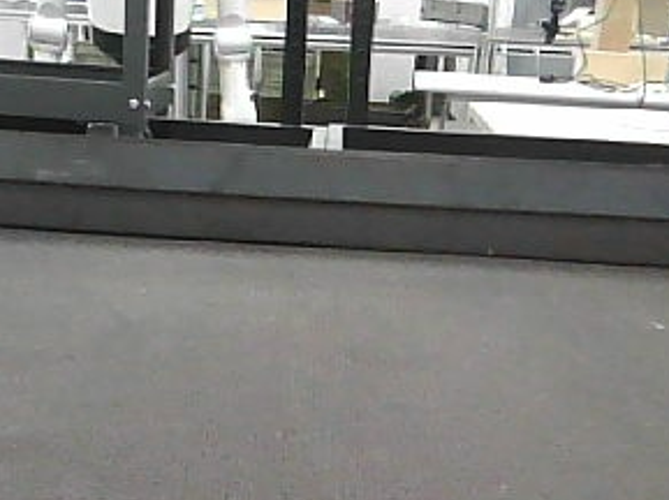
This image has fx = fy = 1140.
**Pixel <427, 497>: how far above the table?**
Around 0.0 centimeters.

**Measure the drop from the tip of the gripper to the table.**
Around 15.7 centimeters.

